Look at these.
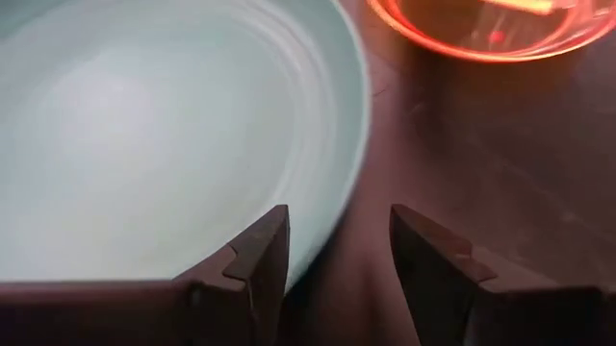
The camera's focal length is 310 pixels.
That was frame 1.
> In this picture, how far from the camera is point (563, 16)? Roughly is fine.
18 centimetres.
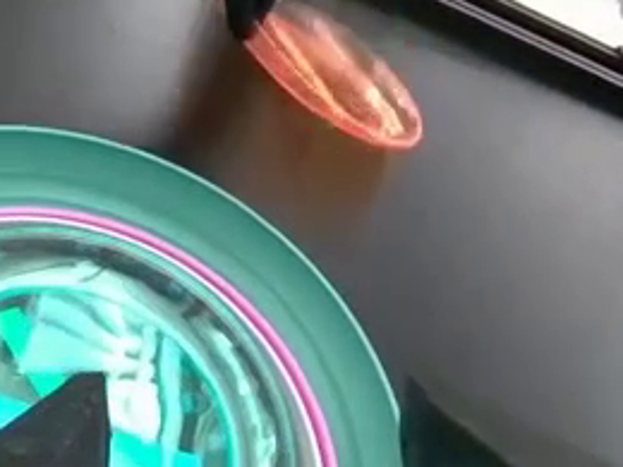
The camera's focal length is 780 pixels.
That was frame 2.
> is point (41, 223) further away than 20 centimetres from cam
Yep.
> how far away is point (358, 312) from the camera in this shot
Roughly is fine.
41 centimetres.
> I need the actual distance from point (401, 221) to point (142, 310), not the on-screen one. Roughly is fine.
22 centimetres.
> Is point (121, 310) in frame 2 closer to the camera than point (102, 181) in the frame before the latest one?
Nope.
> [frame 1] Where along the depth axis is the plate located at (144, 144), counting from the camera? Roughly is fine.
15 centimetres.
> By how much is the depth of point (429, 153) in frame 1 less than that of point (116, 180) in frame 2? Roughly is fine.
16 centimetres.
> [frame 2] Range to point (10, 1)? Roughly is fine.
44 centimetres.
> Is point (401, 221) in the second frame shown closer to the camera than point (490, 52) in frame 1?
Nope.
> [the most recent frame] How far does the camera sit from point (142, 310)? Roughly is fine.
30 centimetres.
